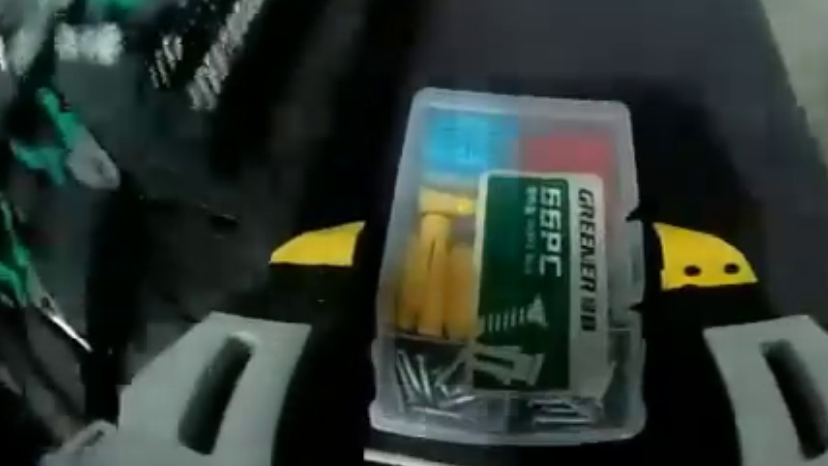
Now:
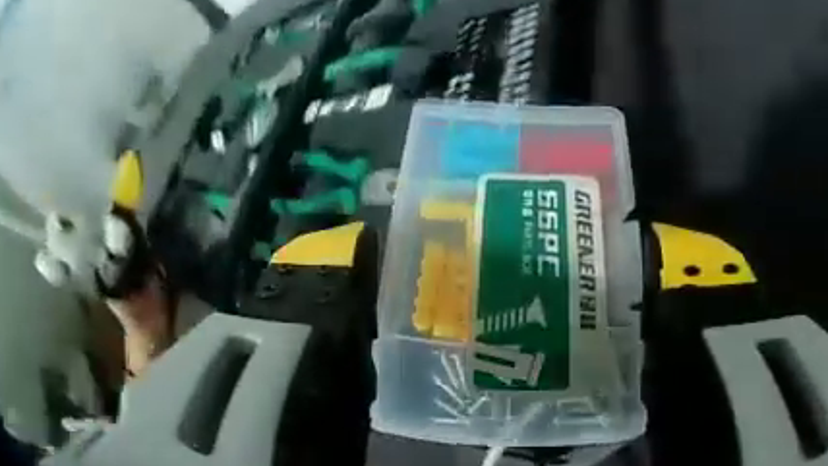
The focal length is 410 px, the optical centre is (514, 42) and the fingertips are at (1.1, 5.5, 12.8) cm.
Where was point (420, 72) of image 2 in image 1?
[146, 20]
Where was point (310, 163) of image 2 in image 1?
[46, 105]
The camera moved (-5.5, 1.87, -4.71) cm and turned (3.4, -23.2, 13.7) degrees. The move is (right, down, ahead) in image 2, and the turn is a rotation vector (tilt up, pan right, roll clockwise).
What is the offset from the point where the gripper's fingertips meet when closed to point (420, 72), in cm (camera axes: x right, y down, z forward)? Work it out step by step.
Match in image 1: (146, 20)
Lens distortion: too large to triangulate
Depth by eye ≈ 26.6 cm
Right of the camera = (x − centre x) × depth / focal length = (420 − 514) × 26.6 / 410 = -6.1 cm
Down from the camera = (y − centre y) × depth / focal length = (72 − 42) × 26.6 / 410 = 1.9 cm
Offset = (right, down, depth) − fingertips = (-6.1, 1.9, 26.6) − (1.1, 5.5, 12.8) = (-7.2, -3.6, 13.8) cm
Would the fingertips close on that exact spot? no
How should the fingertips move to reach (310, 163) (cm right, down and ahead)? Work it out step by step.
Match in image 1: (46, 105)
Lens distortion: too large to triangulate
Depth by eye ≈ 25.6 cm
Right of the camera ≈ -14.5 cm
Down from the camera ≈ 8.6 cm
Offset = (right, down, depth) − fingertips = (-14.5, 8.6, 25.6) − (1.1, 5.5, 12.8) = (-15.6, 3.1, 12.8) cm
Would the fingertips close on that exact spot? no
